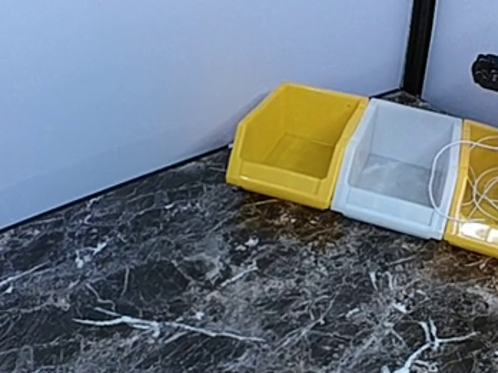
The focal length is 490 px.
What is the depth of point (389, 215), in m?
0.473
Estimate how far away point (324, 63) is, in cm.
71.5
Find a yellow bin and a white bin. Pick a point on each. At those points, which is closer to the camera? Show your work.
Yellow bin: pixel (292, 139), depth ≈ 65.5 cm
White bin: pixel (407, 146), depth ≈ 59.2 cm
Depths: 59.2 < 65.5
Closer to the camera: white bin
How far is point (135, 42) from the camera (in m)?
0.536
